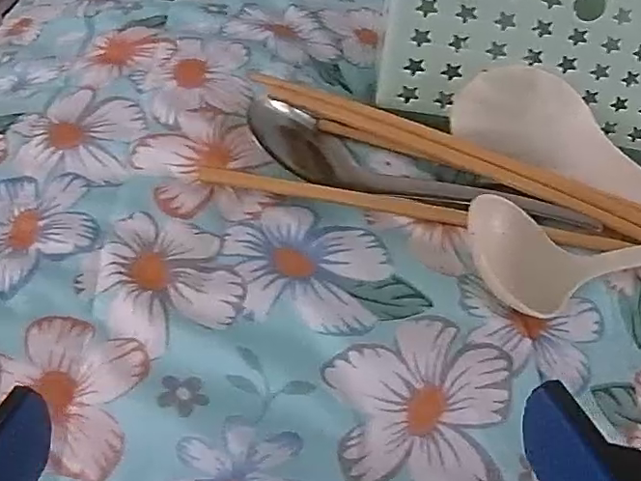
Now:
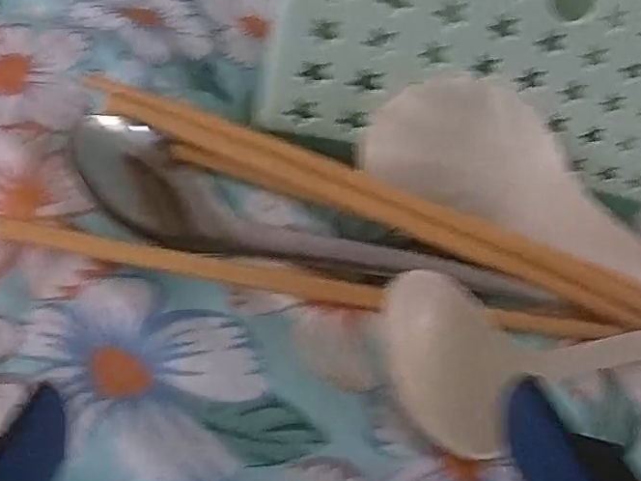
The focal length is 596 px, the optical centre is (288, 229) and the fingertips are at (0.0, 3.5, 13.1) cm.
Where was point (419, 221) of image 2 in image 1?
[495, 169]
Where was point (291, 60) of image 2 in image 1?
[398, 59]
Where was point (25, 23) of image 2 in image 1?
[194, 36]
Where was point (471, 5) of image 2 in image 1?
[517, 14]
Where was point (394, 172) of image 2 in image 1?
[475, 135]
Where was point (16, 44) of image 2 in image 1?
[191, 52]
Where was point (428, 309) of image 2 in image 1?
[497, 220]
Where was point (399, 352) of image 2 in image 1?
[480, 251]
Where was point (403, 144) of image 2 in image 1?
[479, 114]
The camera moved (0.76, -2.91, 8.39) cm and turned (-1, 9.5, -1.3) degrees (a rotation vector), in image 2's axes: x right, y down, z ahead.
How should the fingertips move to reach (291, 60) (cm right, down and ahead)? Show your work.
Same point in image 1: (398, 59)
Lens distortion: too large to triangulate
Depth ≈ 18.9 cm
Right of the camera = (x − centre x) × depth / focal length = (291 − 288) × 18.9 / 596 = 0.1 cm
Down from the camera = (y − centre y) × depth / focal length = (60 − 229) × 18.9 / 596 = -5.4 cm
From the fingertips = (right, down, depth) − fingertips = (0.1, -5.4, 18.9) − (0.0, 3.5, 13.1) = (0.1, -8.9, 5.8) cm
Between the fingers? no
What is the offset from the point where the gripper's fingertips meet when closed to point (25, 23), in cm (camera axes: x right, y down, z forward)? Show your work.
Same point in image 1: (194, 36)
Lens distortion: too large to triangulate
Depth ≈ 22.4 cm
Right of the camera ≈ -11.1 cm
Down from the camera ≈ -8.7 cm
From the fingertips = (right, down, depth) − fingertips = (-11.1, -8.7, 22.4) − (0.0, 3.5, 13.1) = (-11.1, -12.2, 9.3) cm
Between the fingers? no
